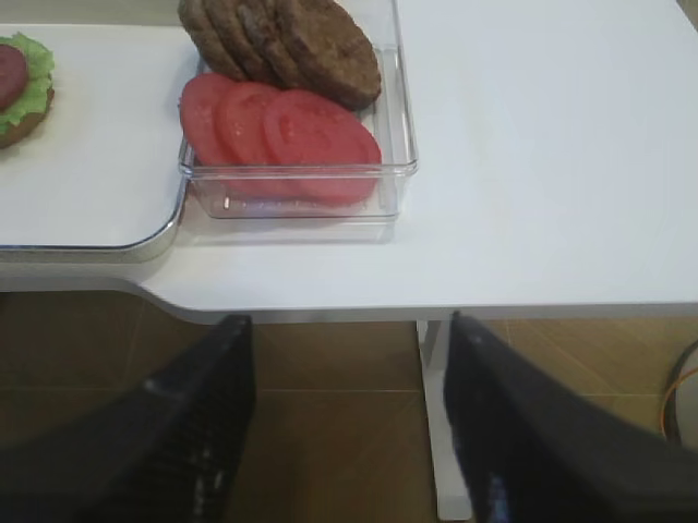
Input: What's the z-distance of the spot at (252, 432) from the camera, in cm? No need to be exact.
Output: Approximately 107cm.
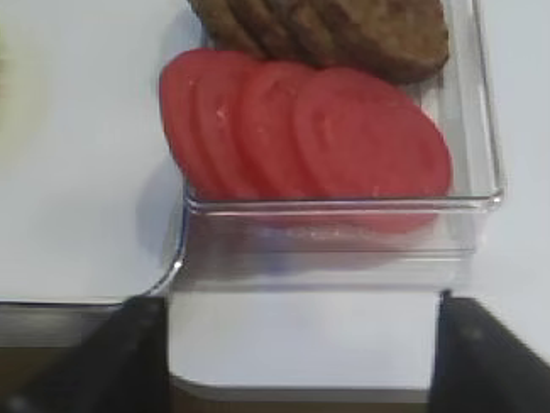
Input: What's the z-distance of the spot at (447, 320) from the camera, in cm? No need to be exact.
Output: Approximately 11cm.
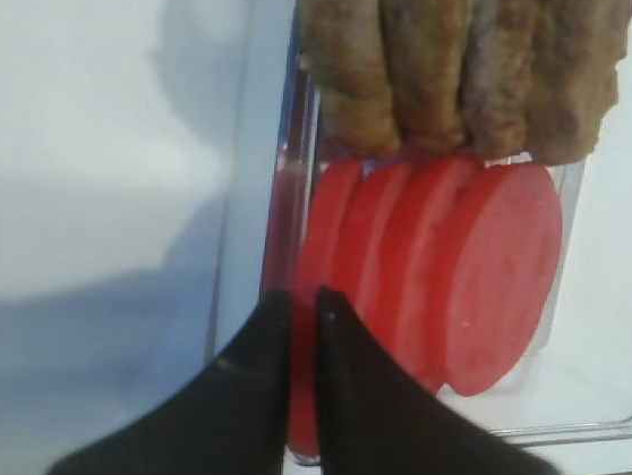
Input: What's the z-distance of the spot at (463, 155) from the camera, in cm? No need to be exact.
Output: Approximately 16cm.
